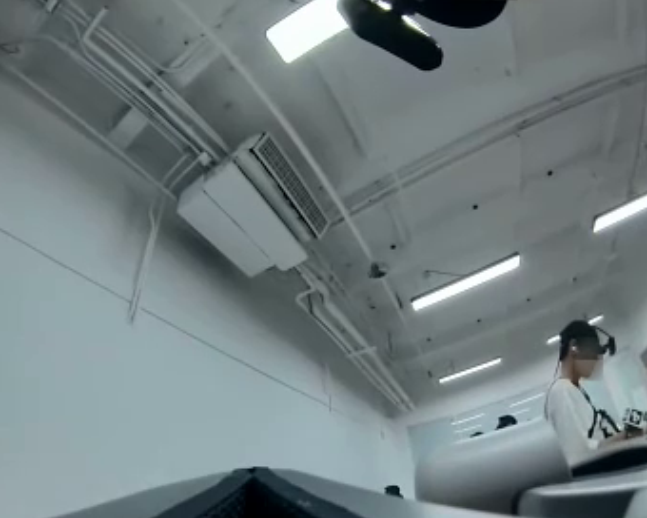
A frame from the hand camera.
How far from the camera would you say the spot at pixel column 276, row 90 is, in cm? That's 199.7 centimetres.
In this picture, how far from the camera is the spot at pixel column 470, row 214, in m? Maybe 3.424 metres.
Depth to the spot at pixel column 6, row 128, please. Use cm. I'd estimate 96.7 centimetres.
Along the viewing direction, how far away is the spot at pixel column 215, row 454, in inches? About 51.0 inches from the camera.
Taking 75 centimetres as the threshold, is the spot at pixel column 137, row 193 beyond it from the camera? yep
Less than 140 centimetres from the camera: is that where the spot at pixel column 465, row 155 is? nope
